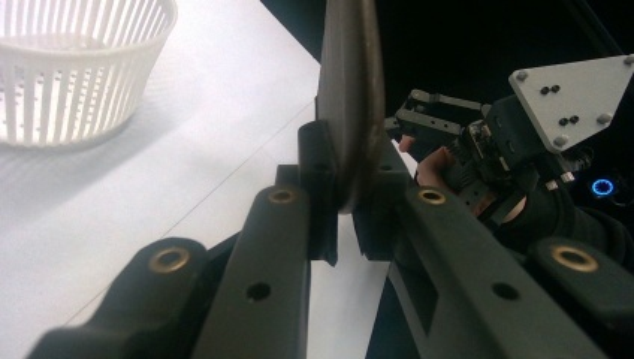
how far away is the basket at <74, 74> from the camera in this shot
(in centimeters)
about 16.9 cm
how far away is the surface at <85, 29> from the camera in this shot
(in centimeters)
about 26.0 cm
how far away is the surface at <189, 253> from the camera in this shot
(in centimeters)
about 6.4 cm
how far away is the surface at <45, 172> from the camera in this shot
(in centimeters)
about 20.9 cm
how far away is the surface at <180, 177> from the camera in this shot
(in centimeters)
about 26.8 cm
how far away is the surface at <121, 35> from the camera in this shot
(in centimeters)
about 26.2 cm
